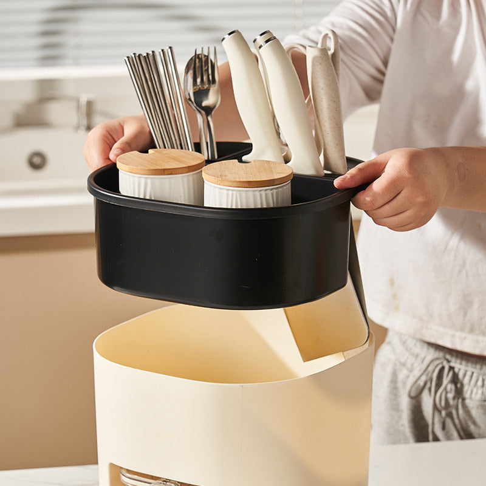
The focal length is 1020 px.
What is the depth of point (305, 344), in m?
1.120
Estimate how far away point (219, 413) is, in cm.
93.2
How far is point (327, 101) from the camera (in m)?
1.008
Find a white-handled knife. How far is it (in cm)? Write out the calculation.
Position in the image: (290, 107)
Edge pixels: (267, 36), (311, 174)
Size in the image = sqrt((311 - 267)^2 + (174 - 36)^2) = 145 px
True size: about 14.1 cm
Depth = focal length * true size / size in the image = 1020 * 14.1 / 145 = 99.2 cm
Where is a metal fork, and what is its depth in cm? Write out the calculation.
Position in the image: (207, 93)
Edge pixels: (202, 48), (212, 160)
Size in the image = sqrt((212 - 202)^2 + (160 - 48)^2) = 112 px
True size: about 12.0 cm
Depth = focal length * true size / size in the image = 1020 * 12.0 / 112 = 109.3 cm
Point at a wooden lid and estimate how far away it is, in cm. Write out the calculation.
Position in the image: (247, 174)
Edge pixels: (202, 173), (292, 174)
Size in the image = sqrt((292 - 202)^2 + (174 - 173)^2) = 90 px
True size: about 8.1 cm
Depth = focal length * true size / size in the image = 1020 * 8.1 / 90 = 91.8 cm
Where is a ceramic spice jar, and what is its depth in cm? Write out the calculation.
Position in the image: (246, 184)
Edge pixels: (204, 184), (290, 183)
Size in the image = sqrt((290 - 204)^2 + (184 - 183)^2) = 86 px
True size: about 7.7 cm
Depth = focal length * true size / size in the image = 1020 * 7.7 / 86 = 91.3 cm
